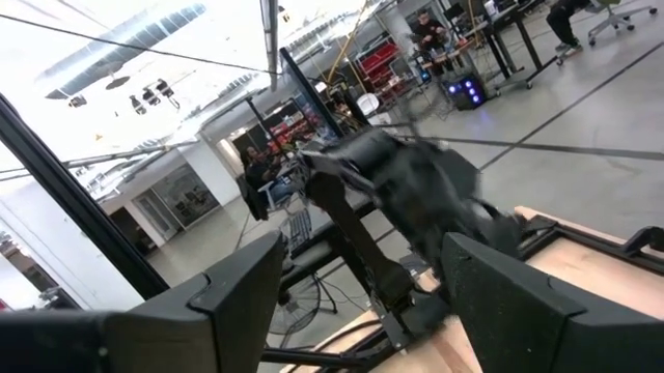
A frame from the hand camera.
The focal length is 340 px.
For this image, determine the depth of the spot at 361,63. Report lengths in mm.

Around 4861 millimetres.

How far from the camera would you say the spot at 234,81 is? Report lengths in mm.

Close to 4505 millimetres.

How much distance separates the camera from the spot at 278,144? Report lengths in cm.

470.2 centimetres or so.

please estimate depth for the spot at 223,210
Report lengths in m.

The depth is 5.183 metres.

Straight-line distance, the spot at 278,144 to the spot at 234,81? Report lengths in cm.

That's roughly 101.1 centimetres.

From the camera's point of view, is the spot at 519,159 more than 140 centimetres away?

yes

